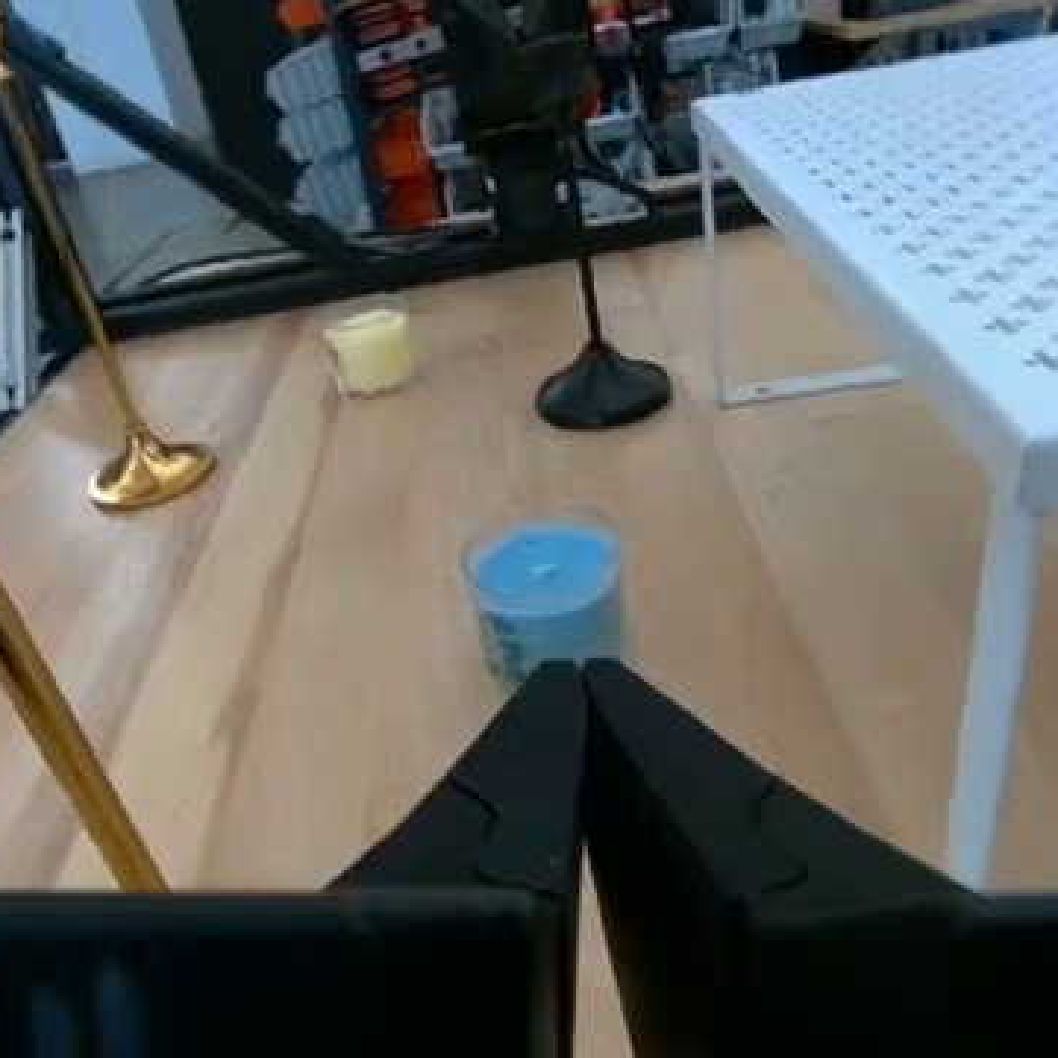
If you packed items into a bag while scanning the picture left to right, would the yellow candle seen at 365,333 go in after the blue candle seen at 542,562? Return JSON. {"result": "no"}
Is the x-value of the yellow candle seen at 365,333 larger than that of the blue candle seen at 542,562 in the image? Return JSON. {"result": "no"}
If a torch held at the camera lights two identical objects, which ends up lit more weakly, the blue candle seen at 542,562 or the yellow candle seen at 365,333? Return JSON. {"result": "the yellow candle"}
